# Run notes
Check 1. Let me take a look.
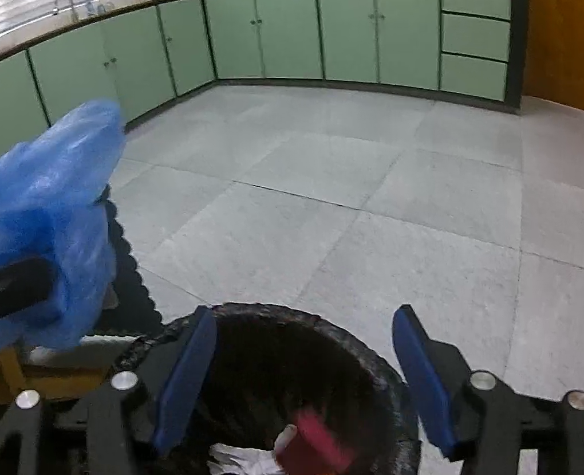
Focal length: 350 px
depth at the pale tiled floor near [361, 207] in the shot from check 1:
103.5 cm.
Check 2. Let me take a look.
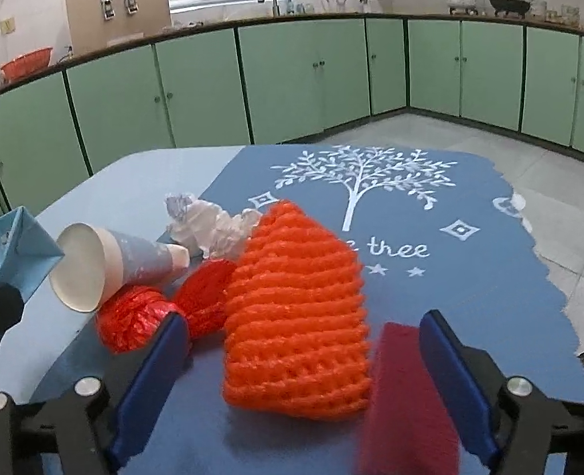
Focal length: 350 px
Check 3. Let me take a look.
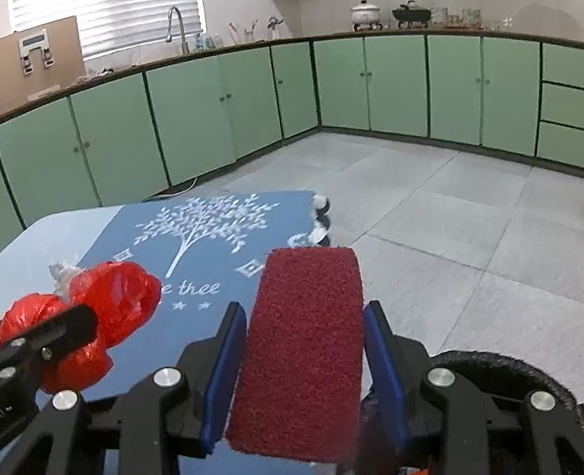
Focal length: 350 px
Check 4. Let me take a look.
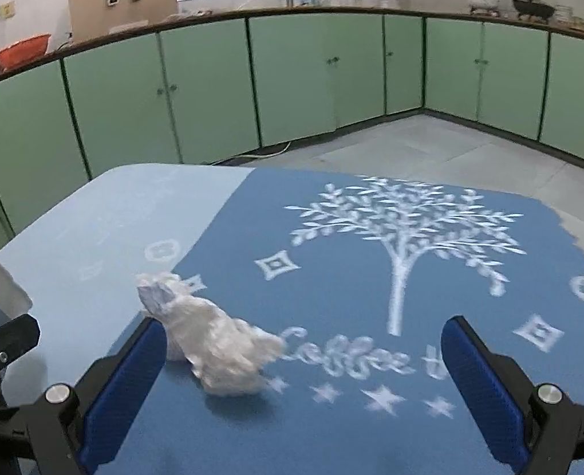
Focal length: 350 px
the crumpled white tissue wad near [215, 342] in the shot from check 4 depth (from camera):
15.6 cm.
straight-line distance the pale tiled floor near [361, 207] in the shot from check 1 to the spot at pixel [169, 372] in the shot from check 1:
99.4 cm.
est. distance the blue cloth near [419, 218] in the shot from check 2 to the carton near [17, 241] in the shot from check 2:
28.7 cm.
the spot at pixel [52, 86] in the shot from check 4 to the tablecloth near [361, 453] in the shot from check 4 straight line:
152.4 cm.
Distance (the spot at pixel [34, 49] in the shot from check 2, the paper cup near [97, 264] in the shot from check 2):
204.1 cm.
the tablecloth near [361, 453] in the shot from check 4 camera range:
13.7 cm.
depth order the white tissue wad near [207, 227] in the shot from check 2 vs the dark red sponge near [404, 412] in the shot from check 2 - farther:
The white tissue wad.
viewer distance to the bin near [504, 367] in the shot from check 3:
40.9 cm.
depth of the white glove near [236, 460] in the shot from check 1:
41.2 cm.
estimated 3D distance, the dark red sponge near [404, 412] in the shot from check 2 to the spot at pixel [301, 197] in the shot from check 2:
24.9 cm.
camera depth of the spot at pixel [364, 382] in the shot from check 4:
17.0 cm.
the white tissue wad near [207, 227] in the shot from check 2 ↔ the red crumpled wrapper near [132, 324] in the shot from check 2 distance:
10.8 cm.
